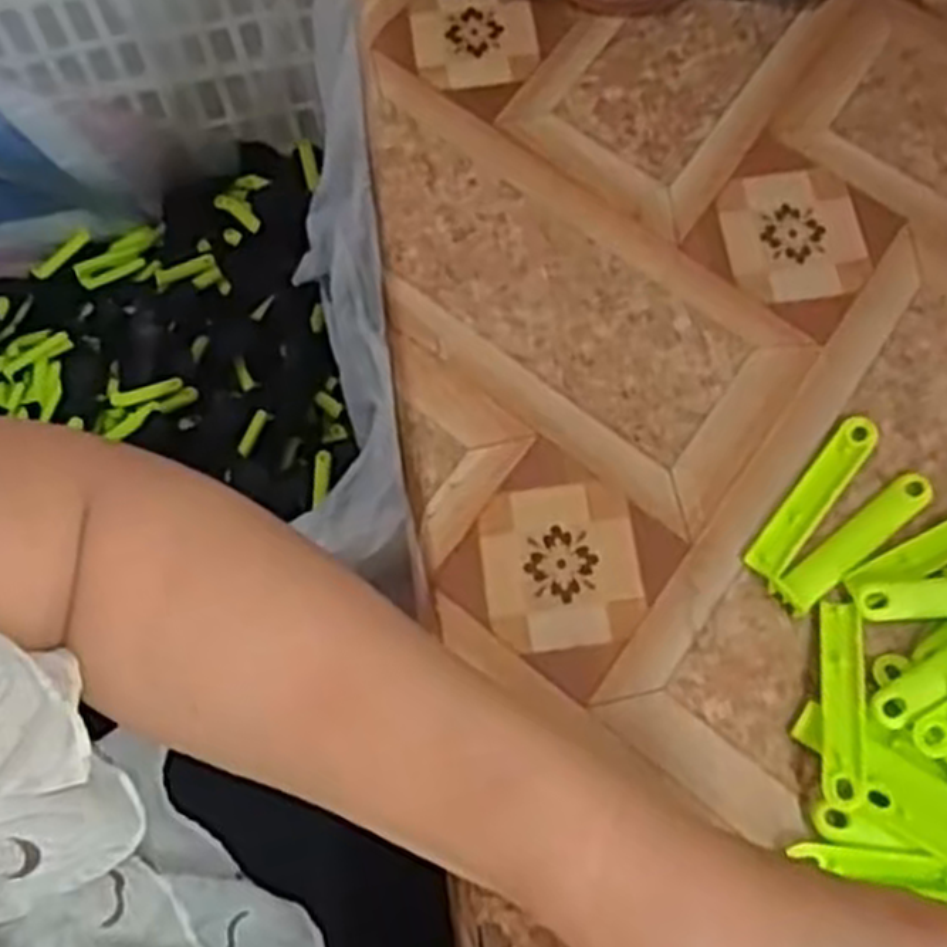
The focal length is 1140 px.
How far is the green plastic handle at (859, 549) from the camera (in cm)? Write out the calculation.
Endpoints: (784, 604), (926, 479)
Real span: about 7.0 cm
Span in the image = sqrt((926 - 784)^2 + (604 - 479)^2) = 189 px
Distance = focal length * real span / span in the image = 1140 * 7.0 / 189 = 42.2 cm
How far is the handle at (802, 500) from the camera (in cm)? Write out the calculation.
Endpoints: (869, 418), (754, 574)
Real span: about 7.3 cm
Span in the image = sqrt((869 - 754)^2 + (574 - 418)^2) = 194 px
Distance = focal length * real span / span in the image = 1140 * 7.3 / 194 = 42.9 cm
